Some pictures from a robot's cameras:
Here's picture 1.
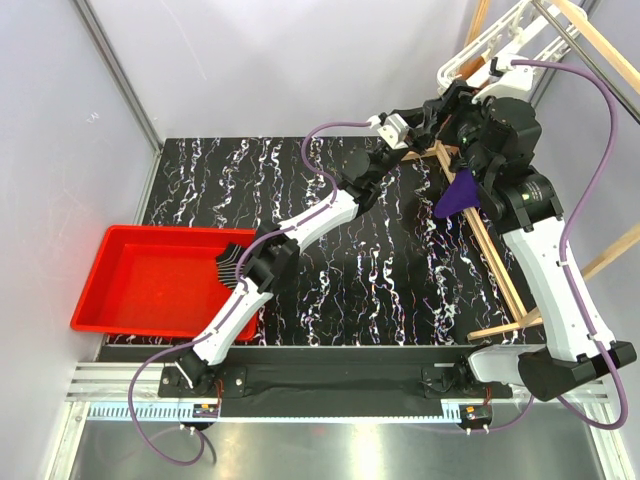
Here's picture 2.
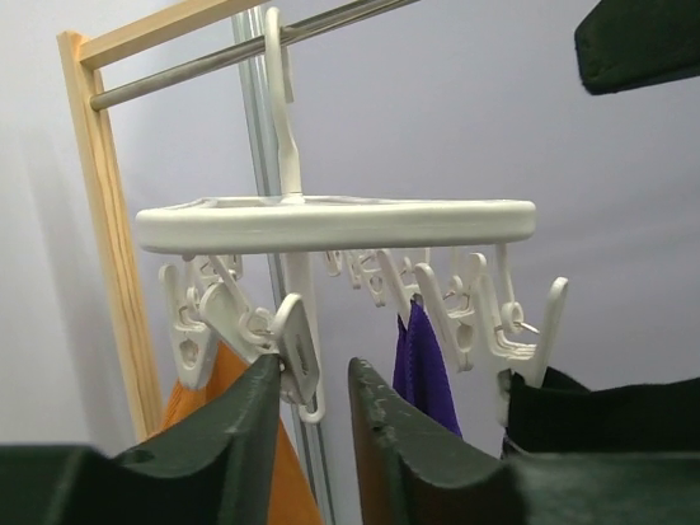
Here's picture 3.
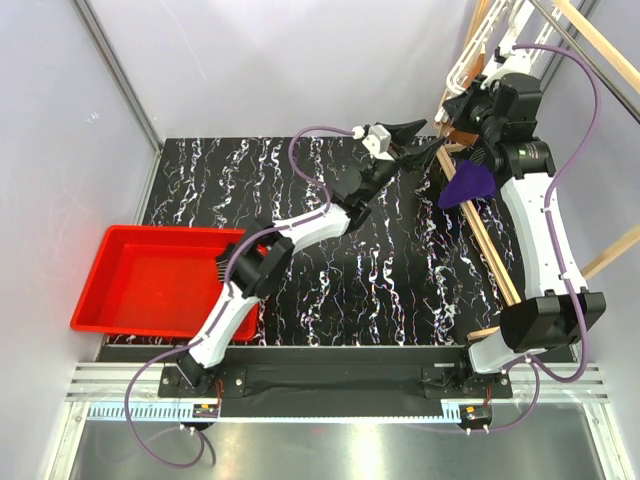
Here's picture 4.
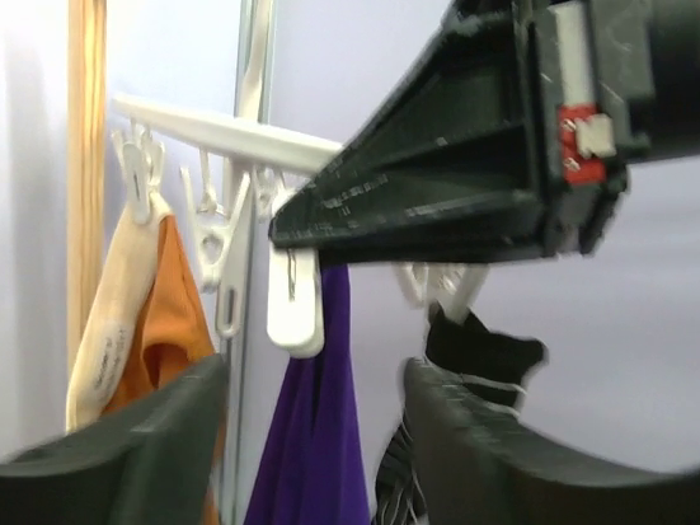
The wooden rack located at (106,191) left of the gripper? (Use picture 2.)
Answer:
yep
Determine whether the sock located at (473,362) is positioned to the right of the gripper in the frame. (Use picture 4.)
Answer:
yep
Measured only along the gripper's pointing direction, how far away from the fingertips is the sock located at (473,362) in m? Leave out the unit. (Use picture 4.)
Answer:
0.038
